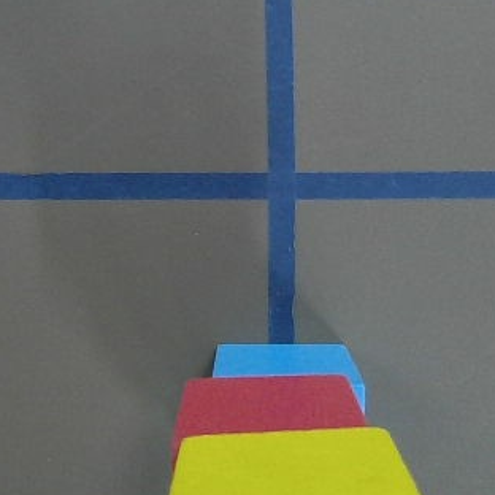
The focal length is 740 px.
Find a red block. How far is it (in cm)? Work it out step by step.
Location: (313, 402)
Endpoints: (177, 422), (351, 389)
Apparent size = √((351 - 177)² + (422 - 389)²) = 177 px
Actual size ≈ 5.0 cm
Depth = focal length × actual size / apparent size = 740 × 5.0 / 177 = 20.9 cm
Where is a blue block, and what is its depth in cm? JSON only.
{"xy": [240, 359], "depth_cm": 26.4}
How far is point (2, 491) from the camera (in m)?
0.28
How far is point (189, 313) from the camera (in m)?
0.28
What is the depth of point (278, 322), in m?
0.28
